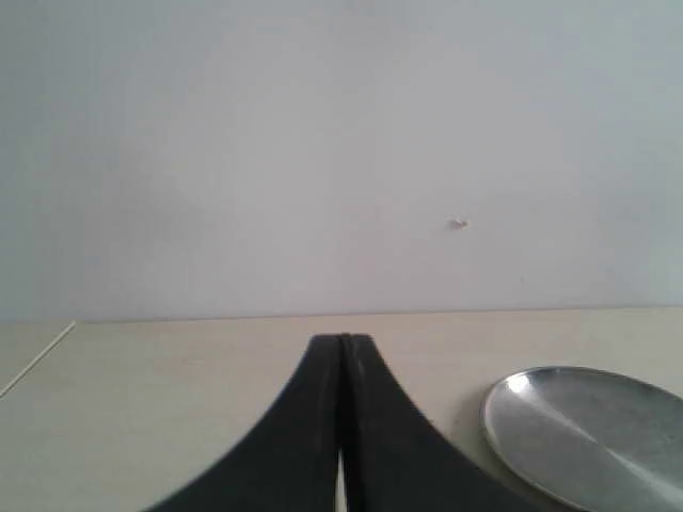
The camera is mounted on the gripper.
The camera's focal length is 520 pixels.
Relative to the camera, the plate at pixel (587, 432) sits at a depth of 45.8 cm.
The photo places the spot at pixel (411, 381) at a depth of 55.9 cm.
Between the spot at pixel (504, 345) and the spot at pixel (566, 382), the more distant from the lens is the spot at pixel (504, 345).
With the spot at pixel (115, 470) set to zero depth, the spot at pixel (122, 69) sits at 15.8 cm.
